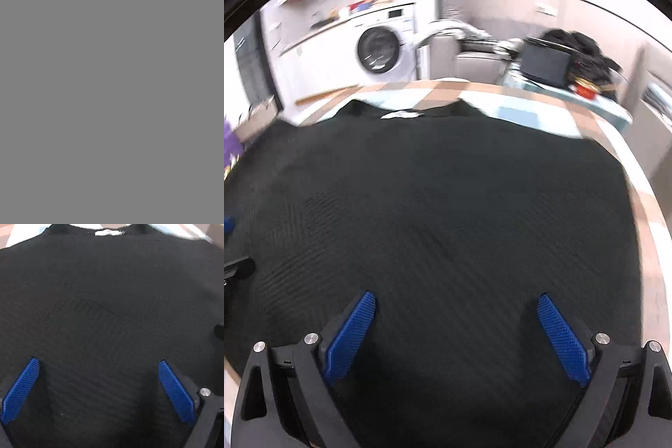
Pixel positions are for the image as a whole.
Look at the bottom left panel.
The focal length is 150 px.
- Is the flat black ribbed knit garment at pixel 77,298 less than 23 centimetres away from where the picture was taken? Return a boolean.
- true
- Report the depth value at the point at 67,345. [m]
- 0.133 metres
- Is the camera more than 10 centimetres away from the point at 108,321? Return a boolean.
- true
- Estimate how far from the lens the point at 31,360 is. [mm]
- 102 millimetres
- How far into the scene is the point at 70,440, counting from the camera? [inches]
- 3.8 inches
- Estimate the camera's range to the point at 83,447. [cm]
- 9.4 centimetres
